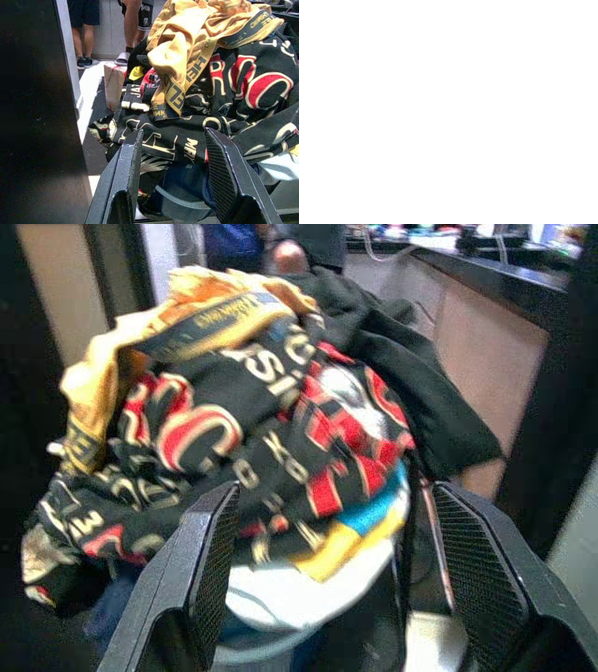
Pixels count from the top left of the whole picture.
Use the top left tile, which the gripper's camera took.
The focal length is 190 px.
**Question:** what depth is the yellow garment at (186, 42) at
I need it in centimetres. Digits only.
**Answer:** 27.8

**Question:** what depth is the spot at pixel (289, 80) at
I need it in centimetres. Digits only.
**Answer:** 25.2

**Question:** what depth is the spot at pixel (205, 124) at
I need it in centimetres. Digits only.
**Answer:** 26.9

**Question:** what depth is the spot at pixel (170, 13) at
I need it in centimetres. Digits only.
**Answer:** 37.5

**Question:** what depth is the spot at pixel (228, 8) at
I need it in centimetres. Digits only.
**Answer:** 27.2

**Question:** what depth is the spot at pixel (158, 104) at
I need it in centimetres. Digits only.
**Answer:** 28.0

